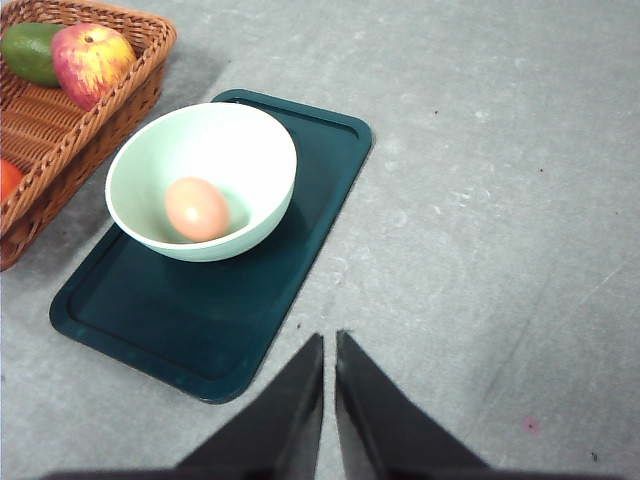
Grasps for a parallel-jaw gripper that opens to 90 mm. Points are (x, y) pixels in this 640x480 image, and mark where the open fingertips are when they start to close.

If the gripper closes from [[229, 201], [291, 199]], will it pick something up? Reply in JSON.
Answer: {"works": false, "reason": "too_narrow"}

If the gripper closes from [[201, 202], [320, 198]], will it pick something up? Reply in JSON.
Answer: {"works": true}

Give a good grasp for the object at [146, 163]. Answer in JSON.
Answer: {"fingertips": [[206, 204], [308, 164]]}

